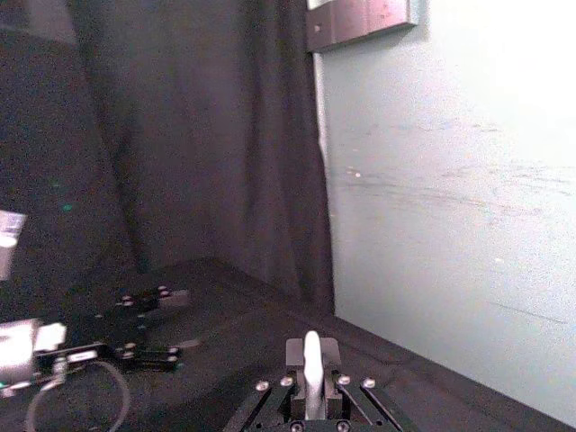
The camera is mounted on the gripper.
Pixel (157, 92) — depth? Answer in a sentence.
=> Looking through the camera, pixel (157, 92) is about 753 mm away.
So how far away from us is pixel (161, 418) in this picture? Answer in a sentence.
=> As far as I can tell, pixel (161, 418) is 401 mm from the camera.
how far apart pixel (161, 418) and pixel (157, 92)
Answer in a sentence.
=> A string stretched from pixel (161, 418) to pixel (157, 92) would measure 624 mm.
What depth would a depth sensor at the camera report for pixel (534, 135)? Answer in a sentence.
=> The distance between the lens and pixel (534, 135) is 569 mm.
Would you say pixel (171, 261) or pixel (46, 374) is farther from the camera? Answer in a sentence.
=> When pixel (171, 261) and pixel (46, 374) are compared by camera distance, the farther is pixel (171, 261).
